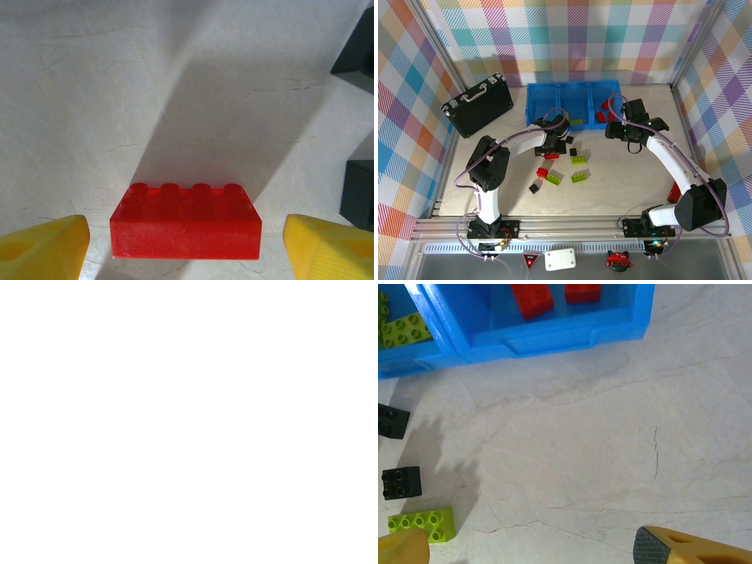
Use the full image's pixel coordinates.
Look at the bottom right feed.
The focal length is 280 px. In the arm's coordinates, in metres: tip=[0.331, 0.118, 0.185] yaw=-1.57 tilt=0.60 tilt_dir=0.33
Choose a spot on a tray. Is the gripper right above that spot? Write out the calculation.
Tray: at (545, 338)
Going straight down, the gripper lands at: (570, 494)
Error right in the picture ~ -0.014 m
Error up in the picture ~ 0.129 m
Picture right, in the arm's axes = (cos(yaw), sin(yaw)) = (cos(-1.57), sin(-1.57)) = (0.001, -1.000)
Picture up, in the arm's axes = (-sin(yaw), cos(yaw)) = (1.000, 0.001)
Move = error right * picture right + error up * picture up = -0.014 * (0.001, -1.000) + 0.129 * (1.000, 0.001) = (0.129, 0.014) m
Goal = tip + move = (0.331, 0.118) + (0.129, 0.014) = (0.460, 0.132) m
Length of the move = sqrt(0.129**2 + 0.014**2) = 0.130 m
Lined up (within 0.02 m)? 0.130 >= 0.02, so no
